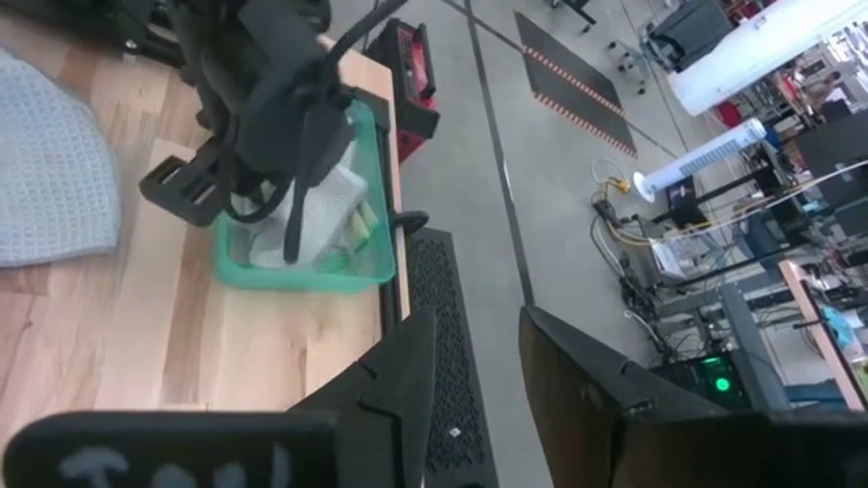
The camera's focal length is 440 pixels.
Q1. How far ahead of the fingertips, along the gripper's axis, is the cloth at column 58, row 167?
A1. Approx. 27.2 cm

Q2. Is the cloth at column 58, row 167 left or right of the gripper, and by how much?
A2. 33.1 cm to the left

